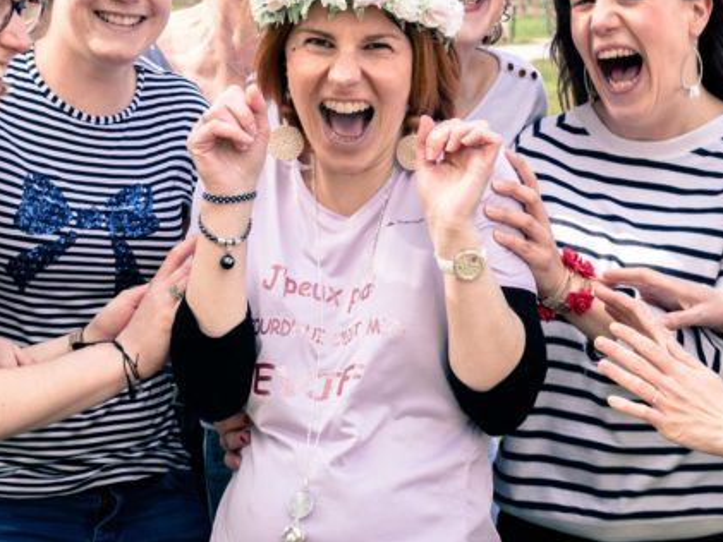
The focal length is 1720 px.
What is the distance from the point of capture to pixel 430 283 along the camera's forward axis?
331cm

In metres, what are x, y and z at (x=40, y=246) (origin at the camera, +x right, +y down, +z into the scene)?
(-0.67, -0.05, 3.65)

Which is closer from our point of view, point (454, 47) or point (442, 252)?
point (442, 252)

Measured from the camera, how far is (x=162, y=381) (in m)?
3.74

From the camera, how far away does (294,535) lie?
3185mm

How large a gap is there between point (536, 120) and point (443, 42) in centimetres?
85

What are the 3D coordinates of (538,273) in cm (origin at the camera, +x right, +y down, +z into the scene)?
(35, 1, 341)

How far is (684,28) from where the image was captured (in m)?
3.74

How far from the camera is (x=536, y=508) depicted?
3519 mm

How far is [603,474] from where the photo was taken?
348cm

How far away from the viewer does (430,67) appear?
3.39m

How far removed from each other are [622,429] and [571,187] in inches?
22.6

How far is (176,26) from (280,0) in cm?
192

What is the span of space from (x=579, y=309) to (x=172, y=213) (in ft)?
3.10

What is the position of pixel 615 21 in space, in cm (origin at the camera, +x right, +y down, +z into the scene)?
(55, -54, 369)

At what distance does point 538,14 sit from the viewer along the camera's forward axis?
200 feet

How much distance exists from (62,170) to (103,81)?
0.26 m

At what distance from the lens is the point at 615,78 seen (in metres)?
3.70

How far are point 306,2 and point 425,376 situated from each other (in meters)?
0.75
